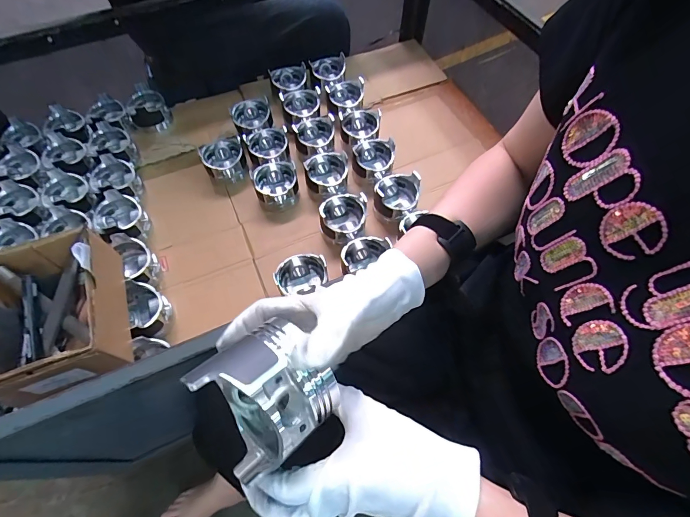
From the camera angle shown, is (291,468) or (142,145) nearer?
(291,468)

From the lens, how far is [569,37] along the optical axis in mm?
290

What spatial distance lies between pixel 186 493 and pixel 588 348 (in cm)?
86.8

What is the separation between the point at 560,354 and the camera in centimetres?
24.6

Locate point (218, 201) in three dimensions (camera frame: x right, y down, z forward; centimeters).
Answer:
(-26.5, -12.0, 75.1)

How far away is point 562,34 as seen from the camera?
0.30 m

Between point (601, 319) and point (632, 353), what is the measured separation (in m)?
0.03

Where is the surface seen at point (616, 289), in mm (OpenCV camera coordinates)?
(161, 19, 212)

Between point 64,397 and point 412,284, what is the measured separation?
0.36 metres

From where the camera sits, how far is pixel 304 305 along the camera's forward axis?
28.5 cm

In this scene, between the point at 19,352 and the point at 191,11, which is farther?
the point at 191,11

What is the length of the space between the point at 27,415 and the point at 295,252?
443mm

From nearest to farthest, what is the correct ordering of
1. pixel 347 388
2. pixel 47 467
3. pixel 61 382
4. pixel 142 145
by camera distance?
1. pixel 347 388
2. pixel 61 382
3. pixel 47 467
4. pixel 142 145

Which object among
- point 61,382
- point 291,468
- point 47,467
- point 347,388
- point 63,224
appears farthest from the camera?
point 63,224

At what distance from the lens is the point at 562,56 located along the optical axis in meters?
0.29

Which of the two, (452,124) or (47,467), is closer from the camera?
(47,467)

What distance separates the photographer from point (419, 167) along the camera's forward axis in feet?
2.63

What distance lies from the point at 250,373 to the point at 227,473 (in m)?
0.54

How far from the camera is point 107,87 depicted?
851mm

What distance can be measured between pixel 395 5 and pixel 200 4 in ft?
1.58

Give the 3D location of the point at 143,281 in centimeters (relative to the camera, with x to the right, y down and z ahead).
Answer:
(-34.7, 4.0, 61.8)

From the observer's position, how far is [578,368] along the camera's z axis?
0.23 metres

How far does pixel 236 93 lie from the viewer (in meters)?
0.93
